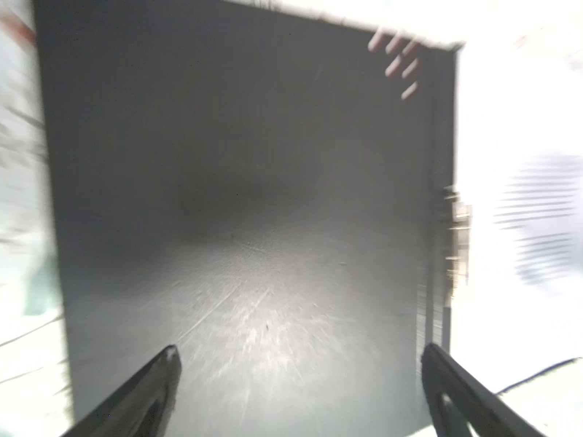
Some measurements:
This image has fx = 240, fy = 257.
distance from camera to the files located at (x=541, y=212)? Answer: About 25.2 cm from the camera.
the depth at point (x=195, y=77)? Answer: The camera is 14.3 cm from point (x=195, y=77).
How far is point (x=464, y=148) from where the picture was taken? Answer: 21.0 cm from the camera.
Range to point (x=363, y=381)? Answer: Looks like 19.1 cm.
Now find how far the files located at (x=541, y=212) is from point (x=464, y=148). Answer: Close to 13.4 cm.
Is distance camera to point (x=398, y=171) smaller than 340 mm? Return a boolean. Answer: True
